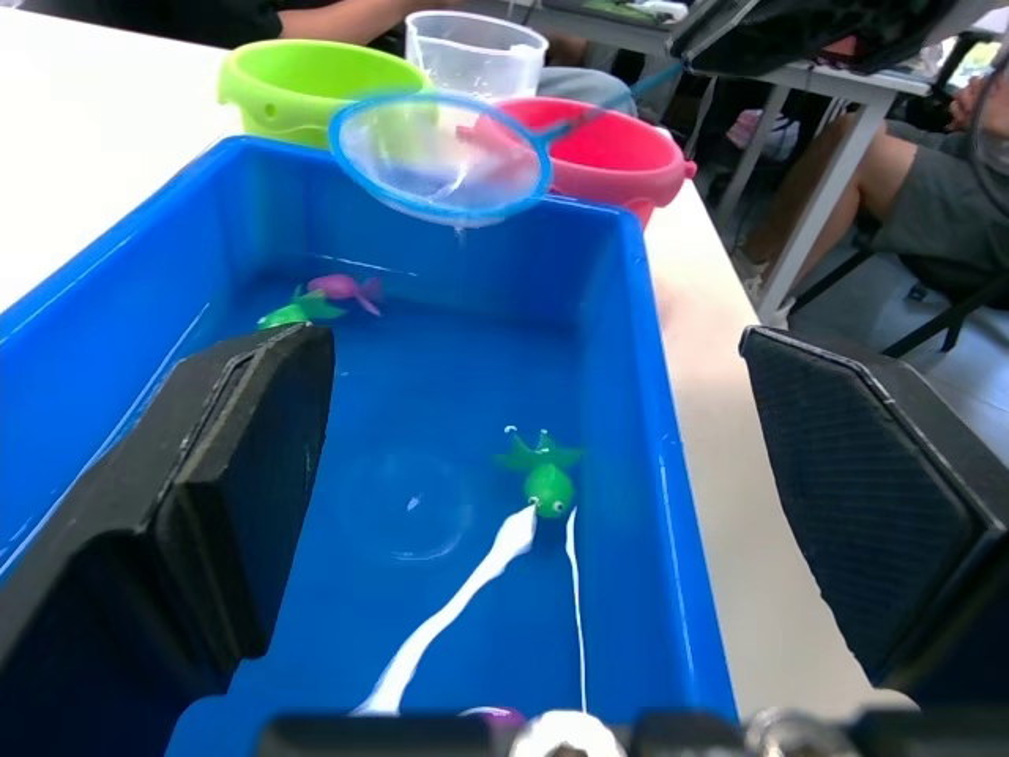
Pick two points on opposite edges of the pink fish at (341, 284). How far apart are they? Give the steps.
Actual size ≈ 3.0 cm
Opposite edges: (320, 277), (380, 298)
Apparent size = √((380 − 320)² + (298 − 277)²) = 64 px
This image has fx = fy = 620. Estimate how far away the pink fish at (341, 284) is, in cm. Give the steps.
Distance = focal length × actual size ÷ apparent size = 620 × 3.0 ÷ 64 = 29.1 cm
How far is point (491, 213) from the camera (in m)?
0.244
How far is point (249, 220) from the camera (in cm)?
29.1
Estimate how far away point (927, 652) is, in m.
0.063
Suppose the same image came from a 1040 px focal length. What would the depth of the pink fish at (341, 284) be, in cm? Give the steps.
Distance = focal length × actual size ÷ apparent size = 1040 × 3.0 ÷ 64 = 48.8 cm
